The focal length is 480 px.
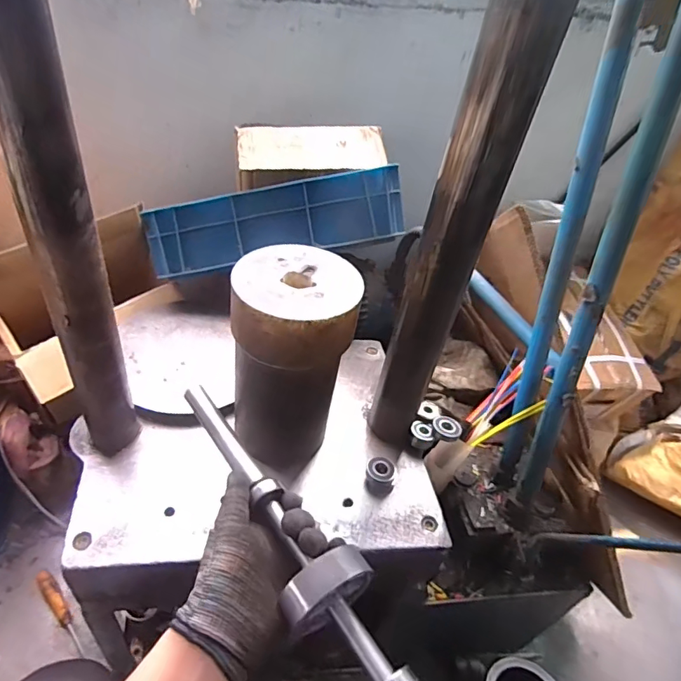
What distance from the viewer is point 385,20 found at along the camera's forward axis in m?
0.92

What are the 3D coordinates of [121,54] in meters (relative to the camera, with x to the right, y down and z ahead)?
(-0.414, -0.535, 0.865)

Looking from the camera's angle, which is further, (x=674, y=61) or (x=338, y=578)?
(x=674, y=61)

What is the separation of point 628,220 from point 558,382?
0.666ft

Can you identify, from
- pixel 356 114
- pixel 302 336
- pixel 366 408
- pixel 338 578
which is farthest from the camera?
pixel 356 114

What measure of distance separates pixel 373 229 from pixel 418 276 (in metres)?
0.31

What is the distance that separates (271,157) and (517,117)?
457 mm

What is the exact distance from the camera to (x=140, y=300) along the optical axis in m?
0.84

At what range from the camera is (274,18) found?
0.87 metres

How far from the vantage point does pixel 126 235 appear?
33.85 inches

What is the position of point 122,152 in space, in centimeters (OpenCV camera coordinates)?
(-45.4, -38.8, 95.2)

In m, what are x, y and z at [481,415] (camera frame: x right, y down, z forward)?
(0.203, 0.112, 0.739)

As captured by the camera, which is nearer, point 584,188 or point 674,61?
point 674,61

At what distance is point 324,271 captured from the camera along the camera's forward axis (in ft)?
1.84

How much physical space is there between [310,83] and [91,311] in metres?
0.70

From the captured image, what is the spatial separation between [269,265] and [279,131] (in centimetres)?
38.1

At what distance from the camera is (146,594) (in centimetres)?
56.8

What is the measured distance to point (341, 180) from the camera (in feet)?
2.62

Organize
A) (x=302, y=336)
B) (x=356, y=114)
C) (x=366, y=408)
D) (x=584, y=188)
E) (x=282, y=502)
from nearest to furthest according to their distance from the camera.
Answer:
(x=282, y=502)
(x=302, y=336)
(x=584, y=188)
(x=366, y=408)
(x=356, y=114)

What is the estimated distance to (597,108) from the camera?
1.790 feet

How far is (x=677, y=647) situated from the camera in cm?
101.2

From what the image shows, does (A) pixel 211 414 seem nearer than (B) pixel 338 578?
No

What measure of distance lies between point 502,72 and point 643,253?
1.01 m
